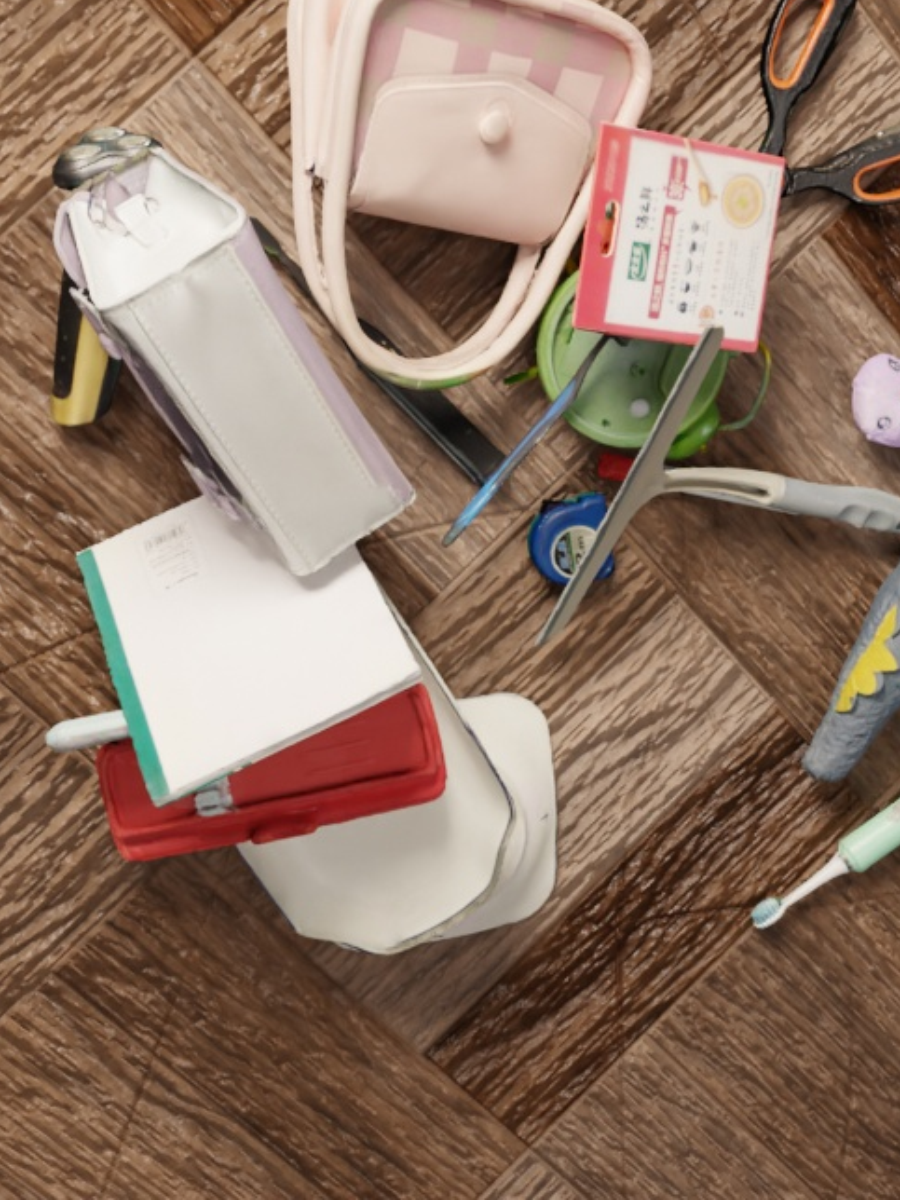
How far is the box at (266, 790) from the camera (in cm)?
95.9
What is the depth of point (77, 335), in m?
0.919
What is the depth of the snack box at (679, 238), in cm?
96.5
